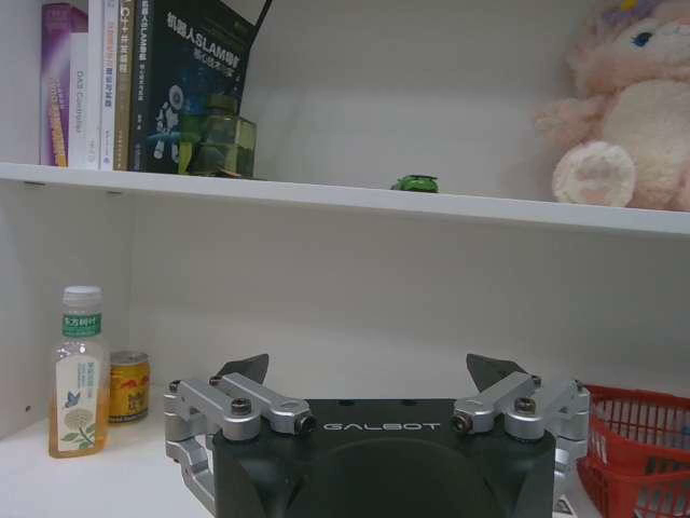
[request] The bottle seen at (76,372) further away than the can seen at (127,386)? Write 1 for yes and 0 for no.
[reply] 0
[request] The spot at pixel (548,370) further away than the green car seen at (415,183)? Write 1 for yes and 0 for no.
[reply] 1
[request] The spot at pixel (120,324) further away than the spot at pixel (535,164)? Write 1 for yes and 0 for no.
[reply] 1
[request] The spot at pixel (369,82) further away than the spot at pixel (599,37)? Write 1 for yes and 0 for no.
[reply] 1
[request] please estimate depth for the spot at pixel (191,273)
Roughly is fine. Spell it out.
[reply] seven hundred six millimetres
[request] I'd like the distance from the camera to the spot at pixel (394,127). Roughly is fine. Spell it out.
[reply] six hundred twenty-three millimetres
[request] Find the distance between the spot at pixel (599,37) and the can seen at (127,386). Roughly is fine. Spell it out.
[reply] seven hundred fifty-eight millimetres
[request] How far apart, point to point, are the green car seen at (415,183) and the bottle seen at (76,372)? Roughly is fine. Spell it out.
[reply] four hundred forty-five millimetres
